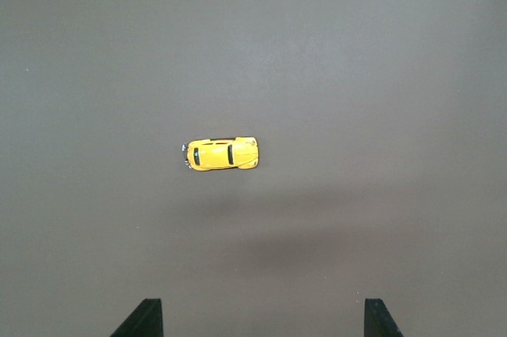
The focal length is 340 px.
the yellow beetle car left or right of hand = left
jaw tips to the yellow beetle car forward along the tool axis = 13.6 in
